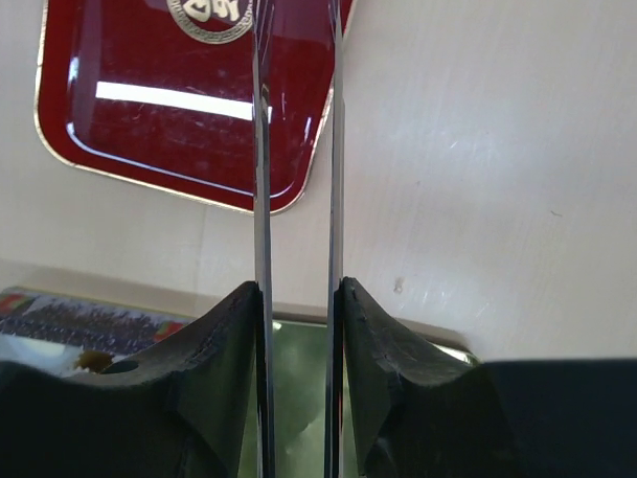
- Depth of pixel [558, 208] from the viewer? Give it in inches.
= 10.8
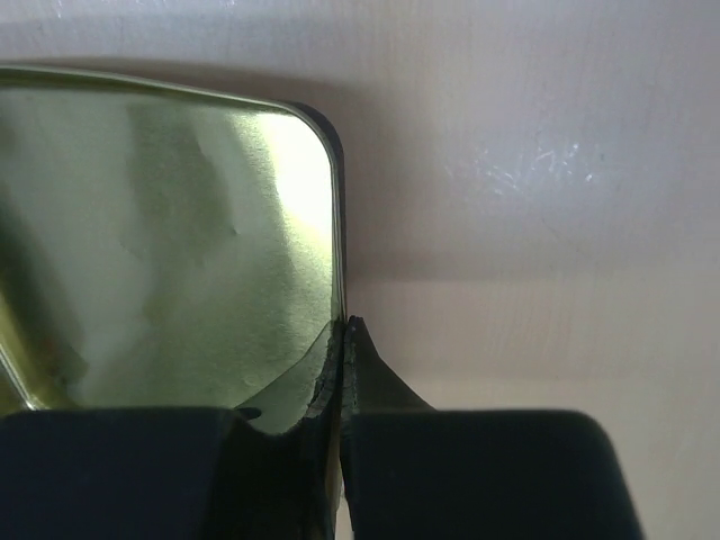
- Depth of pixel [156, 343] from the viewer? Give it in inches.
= 7.0
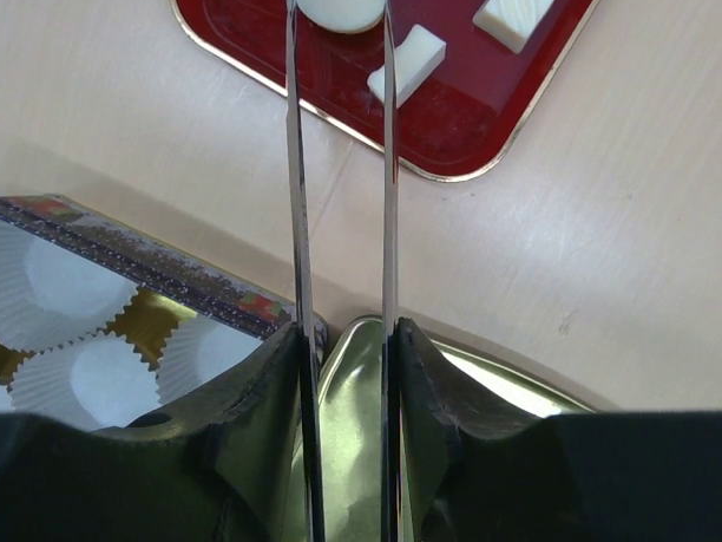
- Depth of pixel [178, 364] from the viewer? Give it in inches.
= 8.8
